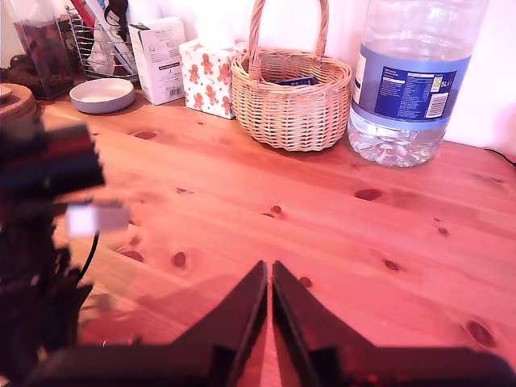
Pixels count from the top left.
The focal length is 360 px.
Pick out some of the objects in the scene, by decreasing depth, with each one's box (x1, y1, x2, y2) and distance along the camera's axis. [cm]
wire mesh holder: [65, 6, 139, 82]; 78.9 cm
small white dish: [69, 78, 135, 114]; 77.2 cm
white carton box: [129, 17, 185, 105]; 69.7 cm
gingerbread print tissue box: [179, 39, 247, 119]; 68.3 cm
wicker basket: [231, 0, 352, 151]; 56.8 cm
large plastic water bottle: [348, 0, 489, 167]; 48.4 cm

